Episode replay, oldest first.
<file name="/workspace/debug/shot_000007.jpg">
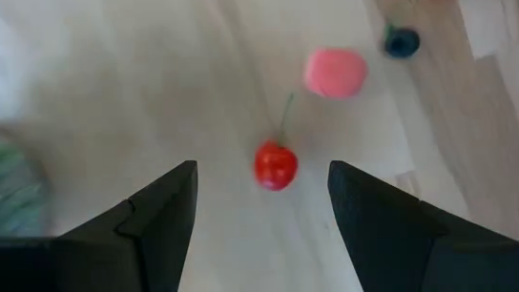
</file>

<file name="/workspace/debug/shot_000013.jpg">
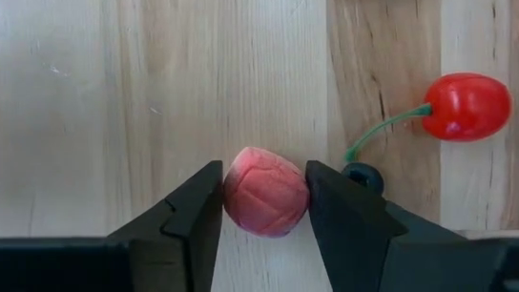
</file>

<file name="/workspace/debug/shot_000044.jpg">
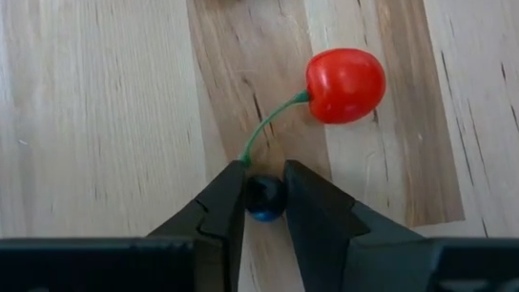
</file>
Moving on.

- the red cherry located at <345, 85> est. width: 2.5 centimetres
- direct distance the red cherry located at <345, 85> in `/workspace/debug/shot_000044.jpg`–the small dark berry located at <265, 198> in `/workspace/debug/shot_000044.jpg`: 4.4 centimetres
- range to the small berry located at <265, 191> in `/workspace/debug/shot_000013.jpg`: 9.6 centimetres
